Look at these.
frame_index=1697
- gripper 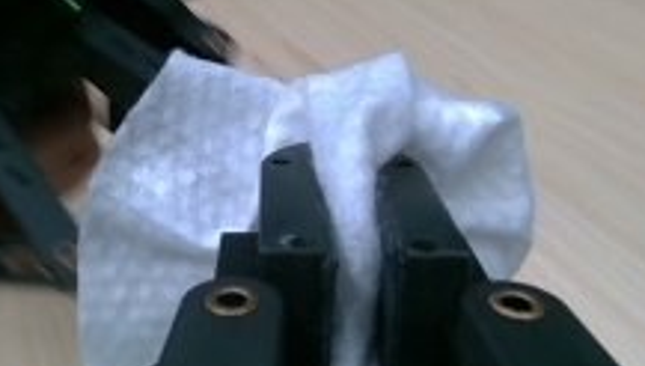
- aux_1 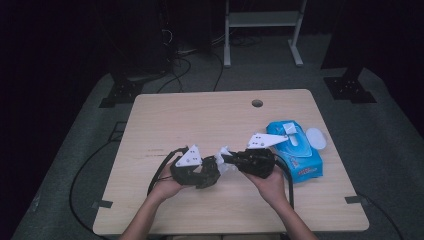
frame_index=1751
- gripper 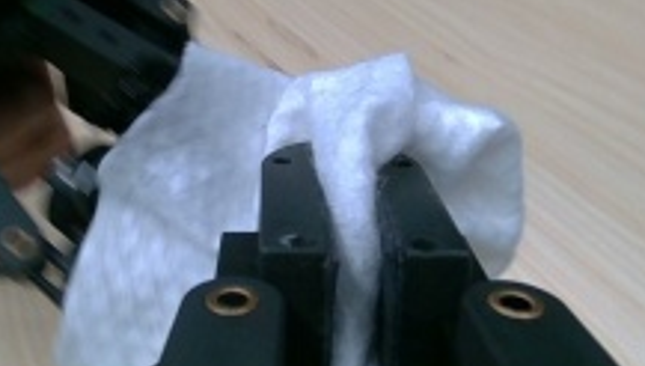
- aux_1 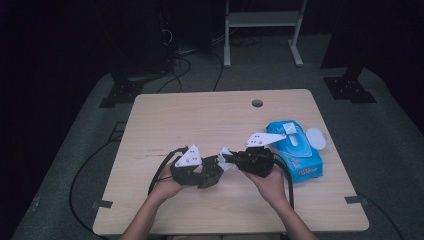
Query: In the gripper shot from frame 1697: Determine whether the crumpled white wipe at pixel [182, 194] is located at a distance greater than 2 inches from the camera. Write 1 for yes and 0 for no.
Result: 1
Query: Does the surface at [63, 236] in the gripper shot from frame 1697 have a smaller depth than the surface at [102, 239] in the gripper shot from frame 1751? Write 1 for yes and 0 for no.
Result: 0
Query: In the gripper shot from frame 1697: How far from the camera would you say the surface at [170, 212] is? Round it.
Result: approx. 4 inches
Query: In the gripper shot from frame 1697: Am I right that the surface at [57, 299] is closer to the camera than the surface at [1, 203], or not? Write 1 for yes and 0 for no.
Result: 0
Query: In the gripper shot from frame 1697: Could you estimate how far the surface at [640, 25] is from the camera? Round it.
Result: approx. 16 inches
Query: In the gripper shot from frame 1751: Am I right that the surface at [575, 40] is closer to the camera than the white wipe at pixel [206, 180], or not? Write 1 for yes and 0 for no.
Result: 0
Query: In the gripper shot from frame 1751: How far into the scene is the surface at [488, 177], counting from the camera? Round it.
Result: approx. 4 inches
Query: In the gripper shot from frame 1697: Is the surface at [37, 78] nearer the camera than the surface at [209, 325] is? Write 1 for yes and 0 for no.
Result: 0
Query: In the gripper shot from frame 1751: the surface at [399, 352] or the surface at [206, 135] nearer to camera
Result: the surface at [399, 352]
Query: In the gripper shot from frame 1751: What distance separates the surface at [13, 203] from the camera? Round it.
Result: approx. 5 inches
